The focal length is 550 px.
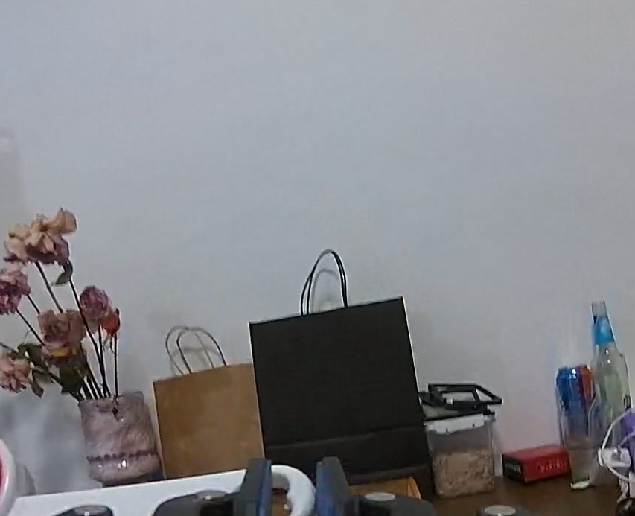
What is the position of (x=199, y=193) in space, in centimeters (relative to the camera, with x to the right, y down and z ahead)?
(-22.5, -12.7, 104.5)

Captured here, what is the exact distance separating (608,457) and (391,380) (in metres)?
0.35

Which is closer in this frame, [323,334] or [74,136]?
[323,334]

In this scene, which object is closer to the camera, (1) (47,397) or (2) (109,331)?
(2) (109,331)

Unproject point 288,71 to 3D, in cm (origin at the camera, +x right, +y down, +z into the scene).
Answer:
(-5.4, -37.2, 106.0)

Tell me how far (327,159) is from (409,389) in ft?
1.46

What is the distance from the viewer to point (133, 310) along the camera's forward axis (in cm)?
102.8

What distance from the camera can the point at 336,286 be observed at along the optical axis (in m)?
0.97

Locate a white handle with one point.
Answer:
[141, 496]

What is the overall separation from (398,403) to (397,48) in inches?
26.47

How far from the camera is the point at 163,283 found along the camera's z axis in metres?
1.03

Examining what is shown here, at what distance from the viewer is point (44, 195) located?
1.11 metres

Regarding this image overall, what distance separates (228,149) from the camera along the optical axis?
1051 mm

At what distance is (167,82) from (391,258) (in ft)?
1.94

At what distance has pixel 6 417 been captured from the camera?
1043 mm

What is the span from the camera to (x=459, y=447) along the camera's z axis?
0.80 m

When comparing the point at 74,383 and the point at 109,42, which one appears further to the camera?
the point at 109,42

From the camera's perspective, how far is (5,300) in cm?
87.9
